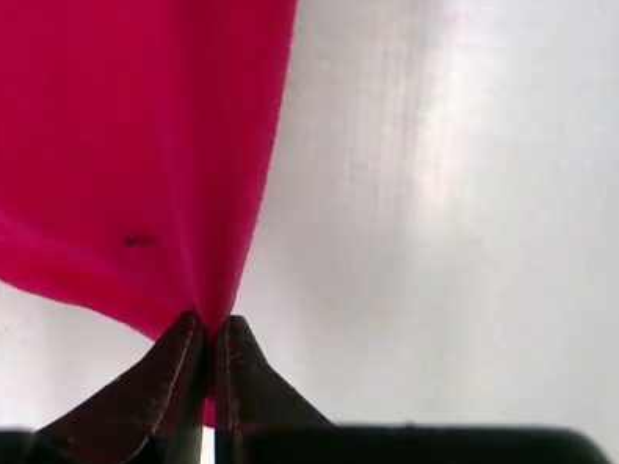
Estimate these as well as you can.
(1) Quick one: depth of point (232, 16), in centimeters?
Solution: 18.3 cm
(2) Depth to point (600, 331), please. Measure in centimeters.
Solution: 24.6 cm
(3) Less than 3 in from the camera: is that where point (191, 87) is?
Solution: No
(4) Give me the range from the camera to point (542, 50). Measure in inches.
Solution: 8.4 in
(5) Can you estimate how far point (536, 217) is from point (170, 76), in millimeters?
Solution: 137 mm
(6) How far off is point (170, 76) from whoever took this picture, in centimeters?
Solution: 18.7 cm
